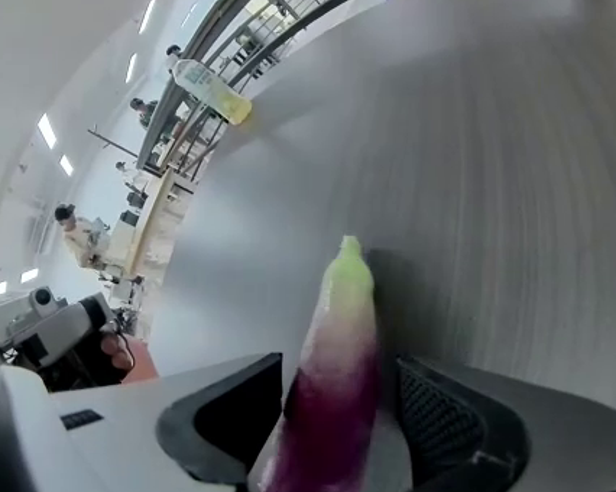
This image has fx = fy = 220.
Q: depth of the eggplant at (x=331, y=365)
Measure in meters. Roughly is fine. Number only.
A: 0.09
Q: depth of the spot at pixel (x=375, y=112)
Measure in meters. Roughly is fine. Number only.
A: 0.18
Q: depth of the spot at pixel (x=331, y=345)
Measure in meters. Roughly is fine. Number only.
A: 0.09
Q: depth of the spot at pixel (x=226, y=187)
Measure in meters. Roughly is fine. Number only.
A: 0.37
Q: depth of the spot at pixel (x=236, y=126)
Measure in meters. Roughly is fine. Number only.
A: 0.49
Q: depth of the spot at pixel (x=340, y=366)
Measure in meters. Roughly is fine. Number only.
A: 0.08
